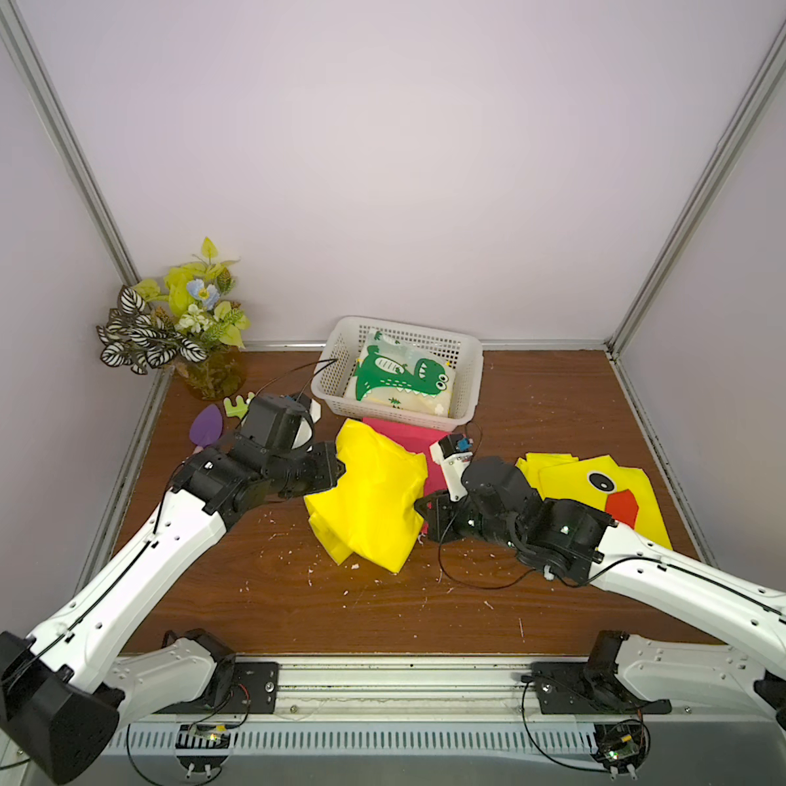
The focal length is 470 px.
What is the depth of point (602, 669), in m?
0.64
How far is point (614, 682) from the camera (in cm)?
62.8
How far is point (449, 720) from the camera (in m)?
0.73
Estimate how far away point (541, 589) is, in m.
0.85
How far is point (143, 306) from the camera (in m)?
0.95
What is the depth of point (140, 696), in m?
0.51
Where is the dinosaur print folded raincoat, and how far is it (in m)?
(395, 371), 1.084 m
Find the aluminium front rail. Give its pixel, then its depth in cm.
(318, 709), 73.6 cm
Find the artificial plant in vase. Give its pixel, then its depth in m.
(192, 321), 0.962 m
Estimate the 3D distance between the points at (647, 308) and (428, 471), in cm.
76.6
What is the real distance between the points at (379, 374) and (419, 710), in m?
0.64
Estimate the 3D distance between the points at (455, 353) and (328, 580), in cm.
58.4
